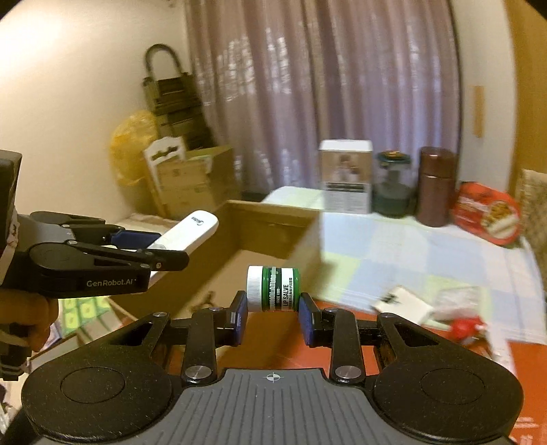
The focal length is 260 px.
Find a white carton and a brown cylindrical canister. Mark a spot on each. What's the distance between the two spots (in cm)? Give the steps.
White carton: pixel (346, 176), depth ≈ 63.3 cm
Brown cylindrical canister: pixel (436, 187), depth ≈ 53.5 cm
Difference in the image plane ≈ 21.9 cm
Depth difference = 63.3 - 53.5 = 9.8 cm
Distance = √(difference in the image plane² + depth difference²) = √(21.9² + 9.8²) = 24.0 cm
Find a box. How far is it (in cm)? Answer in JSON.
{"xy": [274, 223], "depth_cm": 51.4}
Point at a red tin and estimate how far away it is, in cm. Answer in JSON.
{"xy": [487, 214], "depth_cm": 47.5}
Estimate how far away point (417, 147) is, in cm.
123.1
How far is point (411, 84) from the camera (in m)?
1.06
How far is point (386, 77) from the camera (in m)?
1.12
